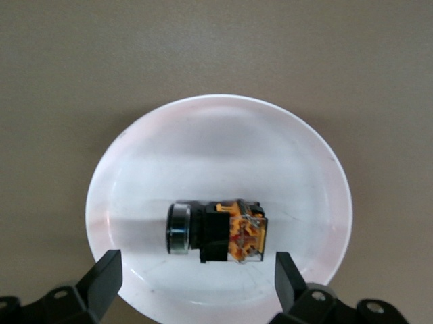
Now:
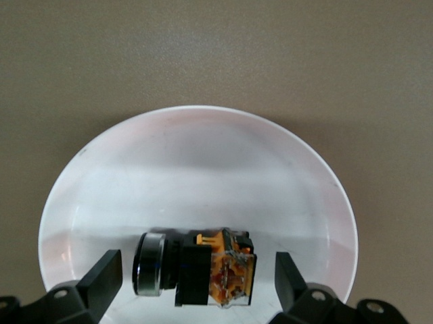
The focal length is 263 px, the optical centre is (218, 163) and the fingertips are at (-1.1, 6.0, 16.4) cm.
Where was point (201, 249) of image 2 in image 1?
[221, 215]
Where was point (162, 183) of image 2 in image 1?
[185, 161]
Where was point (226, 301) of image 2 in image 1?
[243, 258]
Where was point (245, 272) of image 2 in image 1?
[258, 233]
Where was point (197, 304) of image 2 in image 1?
[219, 260]
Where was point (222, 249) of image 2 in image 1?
[238, 214]
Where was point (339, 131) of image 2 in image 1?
[337, 116]
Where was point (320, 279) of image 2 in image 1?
[320, 242]
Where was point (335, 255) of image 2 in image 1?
[333, 221]
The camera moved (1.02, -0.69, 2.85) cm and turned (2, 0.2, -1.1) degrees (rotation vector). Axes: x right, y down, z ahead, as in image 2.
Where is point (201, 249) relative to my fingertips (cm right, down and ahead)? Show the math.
Match in image 1: (221, 215)
Lens distortion: small
Corrected for the turn = (221, 215) rotated by (-2, -0.2, 1.1) degrees = (219, 225)
Parallax in y = 225 - 249 = -24 px
Pixels from centre = 225 - 163 = 62 px
Depth = (focal length × move down - pixels from centre × move ahead) / parallax = (263 × (-0.69) - 62 × 2.85) / (-24) = (-181.47 - 176.7) / (-24) = -358.17 / (-24) = 14.9 cm
Right of the camera = (x - centre x) × depth / focal length = (201 - 218) × 14.9 / 263 = -1.0 cm
Down from the camera = (y - centre y) × depth / focal length = (249 - 163) × 14.9 / 263 = 4.9 cm
Offset = (right, down, depth) - fingertips = (-1.0, 4.9, 14.9) - (-1.1, 6.0, 16.4) = (0.1, -1.1, -1.5) cm
Would the fingertips close on that exact spot? maybe
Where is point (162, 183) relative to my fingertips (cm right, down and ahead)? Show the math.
Match in image 1: (185, 161)
Lens distortion: small
Corrected for the turn = (185, 161) rotated by (-2, -0.2, 1.1) degrees = (184, 170)
Parallax in x = 184 - 162 = 22 px
Pixels from centre = 184 - 218 = -34 px
Depth = (focal length × move right - pixels from centre × move ahead) / parallax = (263 × 1.02 - (-34) × 2.85) / 22 = (268.26 - (-96.9)) / 22 = 365.16 / 22 = 16.6 cm
Right of the camera = (x - centre x) × depth / focal length = (162 - 218) × 16.6 / 263 = -3.5 cm
Down from the camera = (y - centre y) × depth / focal length = (183 - 163) × 16.6 / 263 = 1.3 cm
Offset = (right, down, depth) - fingertips = (-3.5, 1.3, 16.6) - (-1.1, 6.0, 16.4) = (-2.4, -4.7, 0.2) cm
Would the fingertips close on that exact spot? no
